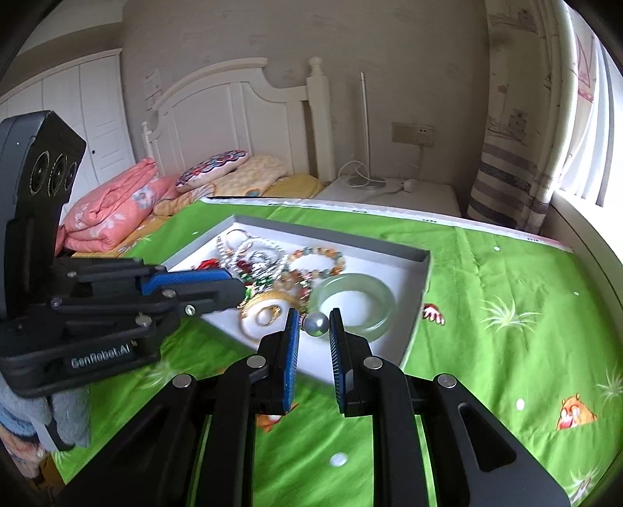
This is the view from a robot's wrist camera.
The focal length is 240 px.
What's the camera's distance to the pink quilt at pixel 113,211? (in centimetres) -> 79.0
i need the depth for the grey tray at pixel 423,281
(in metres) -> 0.207
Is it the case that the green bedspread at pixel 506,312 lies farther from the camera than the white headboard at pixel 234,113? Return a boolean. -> false
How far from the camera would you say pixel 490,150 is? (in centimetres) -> 51.1
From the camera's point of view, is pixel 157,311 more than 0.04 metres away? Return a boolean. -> true
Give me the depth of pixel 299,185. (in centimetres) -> 97.1
